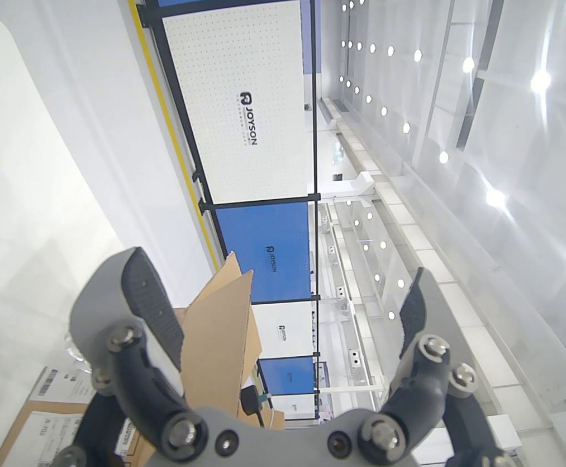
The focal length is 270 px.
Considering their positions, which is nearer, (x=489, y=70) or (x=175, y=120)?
(x=175, y=120)

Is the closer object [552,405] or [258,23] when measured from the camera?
[258,23]

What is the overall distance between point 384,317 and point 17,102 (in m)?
8.941

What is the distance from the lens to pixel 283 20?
72.60 inches

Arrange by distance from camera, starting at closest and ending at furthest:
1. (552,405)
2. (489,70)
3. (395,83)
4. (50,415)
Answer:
1. (50,415)
2. (552,405)
3. (489,70)
4. (395,83)

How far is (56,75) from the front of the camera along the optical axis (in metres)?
1.100

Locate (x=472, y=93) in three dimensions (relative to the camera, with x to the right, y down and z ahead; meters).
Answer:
(4.179, -3.105, 5.890)

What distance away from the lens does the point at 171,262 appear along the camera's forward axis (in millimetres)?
1996

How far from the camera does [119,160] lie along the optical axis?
4.892 feet

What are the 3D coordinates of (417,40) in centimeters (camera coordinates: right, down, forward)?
(361.9, -523.9, 735.0)

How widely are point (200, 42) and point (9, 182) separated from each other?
6.901 feet

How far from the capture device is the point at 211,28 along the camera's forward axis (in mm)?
1883

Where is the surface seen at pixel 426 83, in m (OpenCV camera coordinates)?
(3.814, -3.995, 7.243)

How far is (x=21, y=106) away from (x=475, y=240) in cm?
755.8

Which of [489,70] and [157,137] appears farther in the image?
[489,70]

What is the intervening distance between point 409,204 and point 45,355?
914.5 centimetres

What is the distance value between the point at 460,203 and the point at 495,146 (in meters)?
1.517

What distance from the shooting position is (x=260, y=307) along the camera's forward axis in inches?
140.09

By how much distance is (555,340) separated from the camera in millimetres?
4298

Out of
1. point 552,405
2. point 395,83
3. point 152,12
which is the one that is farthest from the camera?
point 395,83

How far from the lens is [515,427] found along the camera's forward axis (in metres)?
4.452

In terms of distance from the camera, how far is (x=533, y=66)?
14.413ft

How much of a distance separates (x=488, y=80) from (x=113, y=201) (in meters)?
7.110
